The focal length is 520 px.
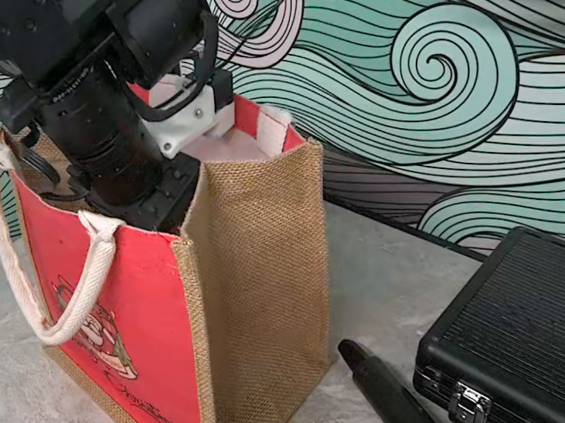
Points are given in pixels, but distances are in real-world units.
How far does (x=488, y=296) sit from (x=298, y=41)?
0.382 m

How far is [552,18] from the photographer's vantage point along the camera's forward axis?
0.544 metres

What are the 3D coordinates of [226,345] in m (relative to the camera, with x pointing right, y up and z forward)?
(-0.046, -0.100, 0.412)

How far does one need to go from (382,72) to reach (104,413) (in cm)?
47.8

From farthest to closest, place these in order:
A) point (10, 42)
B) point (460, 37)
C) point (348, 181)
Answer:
1. point (348, 181)
2. point (460, 37)
3. point (10, 42)

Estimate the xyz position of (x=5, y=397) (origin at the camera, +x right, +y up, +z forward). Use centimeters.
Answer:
(-28.1, -17.8, 48.4)

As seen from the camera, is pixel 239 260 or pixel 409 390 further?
pixel 409 390

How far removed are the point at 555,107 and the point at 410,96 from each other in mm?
146

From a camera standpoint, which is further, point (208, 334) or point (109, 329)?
point (109, 329)

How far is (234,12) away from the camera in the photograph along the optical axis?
2.486ft

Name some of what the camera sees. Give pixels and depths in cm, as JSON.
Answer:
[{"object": "tote bag", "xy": [259, 276], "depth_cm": 41.7}]

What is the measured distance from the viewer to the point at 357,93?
690 mm

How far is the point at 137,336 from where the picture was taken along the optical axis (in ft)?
1.178

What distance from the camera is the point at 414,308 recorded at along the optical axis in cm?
58.8

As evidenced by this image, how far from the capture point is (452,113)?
2.072ft

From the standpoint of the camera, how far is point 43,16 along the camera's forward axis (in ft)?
0.835

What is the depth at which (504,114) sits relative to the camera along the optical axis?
1.969ft

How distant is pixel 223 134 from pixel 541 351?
0.303 metres
